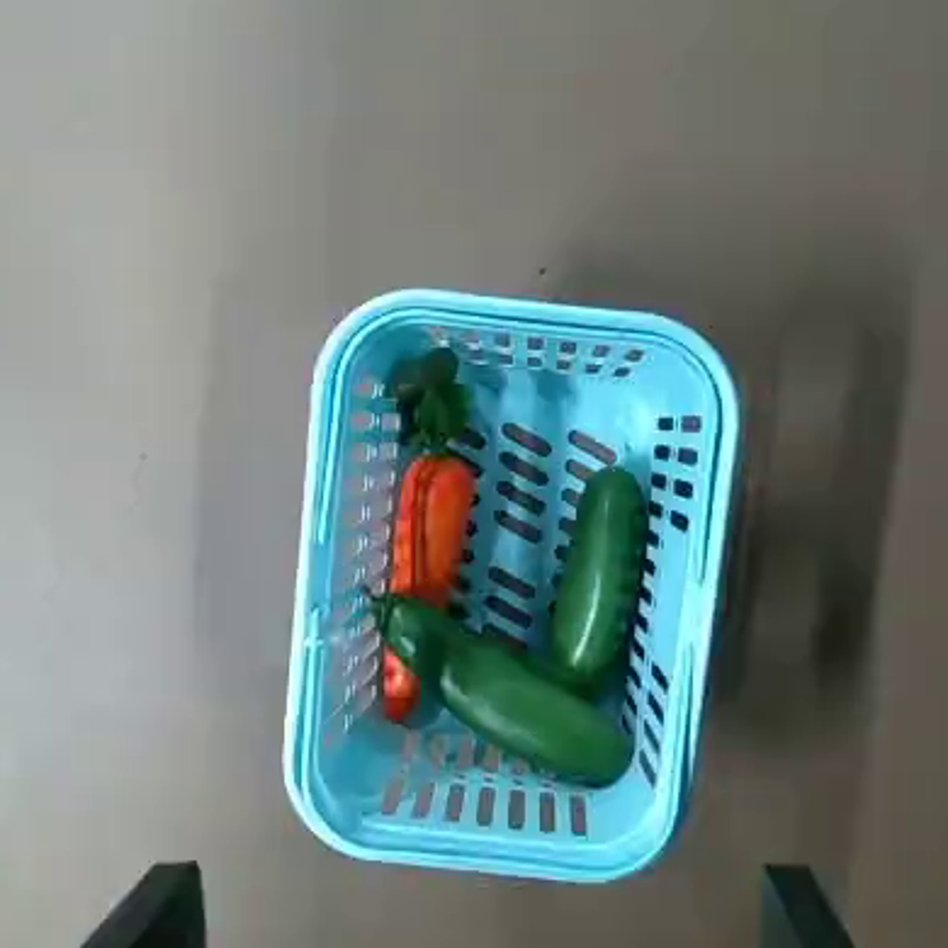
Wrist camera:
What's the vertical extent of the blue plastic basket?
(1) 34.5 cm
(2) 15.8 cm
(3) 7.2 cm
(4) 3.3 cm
(2) 15.8 cm
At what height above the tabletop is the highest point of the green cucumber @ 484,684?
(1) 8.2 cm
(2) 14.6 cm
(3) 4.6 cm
(1) 8.2 cm
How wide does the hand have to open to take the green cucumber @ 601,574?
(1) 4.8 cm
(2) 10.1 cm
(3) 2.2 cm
(1) 4.8 cm
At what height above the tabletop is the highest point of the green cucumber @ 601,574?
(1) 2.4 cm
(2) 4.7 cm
(2) 4.7 cm
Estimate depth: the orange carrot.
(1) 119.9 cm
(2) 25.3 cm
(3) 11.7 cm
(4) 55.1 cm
(4) 55.1 cm
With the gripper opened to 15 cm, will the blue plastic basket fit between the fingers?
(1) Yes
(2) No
(2) No
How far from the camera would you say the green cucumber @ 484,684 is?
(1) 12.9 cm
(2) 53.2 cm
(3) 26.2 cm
(2) 53.2 cm
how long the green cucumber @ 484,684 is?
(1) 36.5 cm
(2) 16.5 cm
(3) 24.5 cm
(2) 16.5 cm
